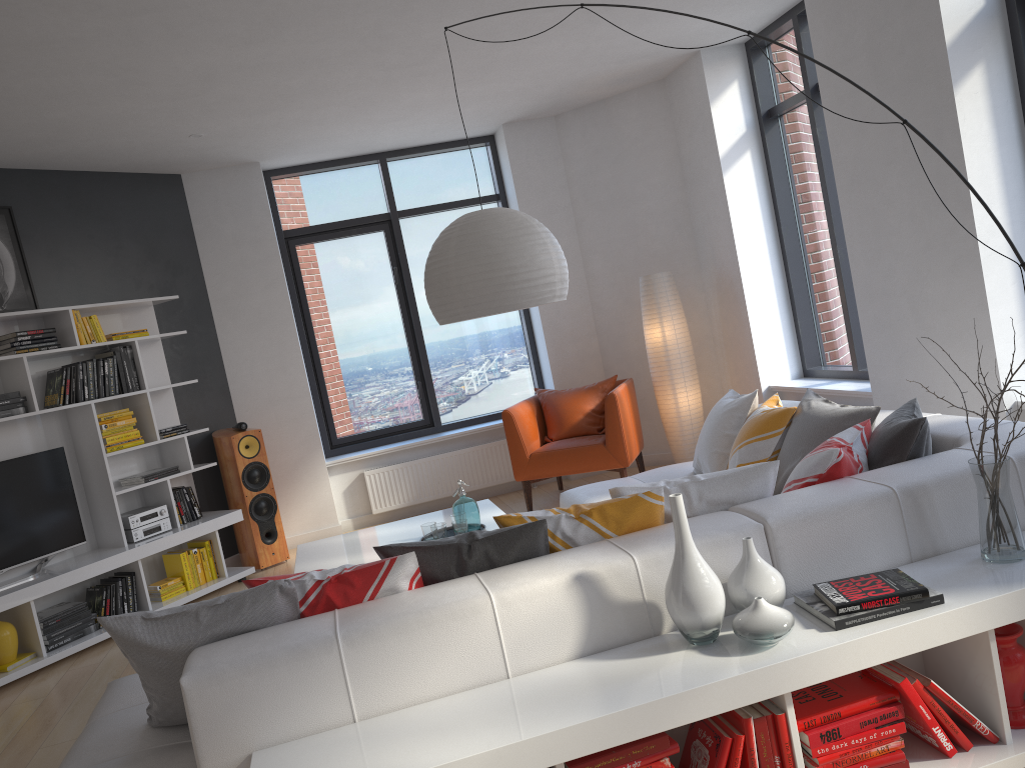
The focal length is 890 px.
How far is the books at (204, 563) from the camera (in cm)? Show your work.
Endpoints: (200, 547), (207, 582)
Real size ≈ 25.0 cm
Size in the image = √((207 - 200)² + (582 - 547)²) = 36 px
Depth = focal length · real size / size in the image = 890 · 25.0 / 36 = 618.1 cm
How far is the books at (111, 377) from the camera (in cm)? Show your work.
Endpoints: (109, 353), (112, 395)
Real size ≈ 27.8 cm
Size in the image = √((112 - 109)² + (395 - 353)²) = 42 px
Depth = focal length · real size / size in the image = 890 · 27.8 / 42 = 589.1 cm
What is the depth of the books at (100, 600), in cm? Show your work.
Endpoints: (98, 584), (98, 616)
Real size ≈ 20.0 cm
Size in the image = 616 - 584 = 32 px
Depth = focal length · real size / size in the image = 890 · 20.0 / 32 = 556.2 cm
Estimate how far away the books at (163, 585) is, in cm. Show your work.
Endpoints: (148, 587), (182, 581)
Real size ≈ 23.0 cm
Size in the image = √((182 - 148)² + (587 - 581)²) = 35 px
Depth = focal length · real size / size in the image = 890 · 23.0 / 35 = 584.9 cm
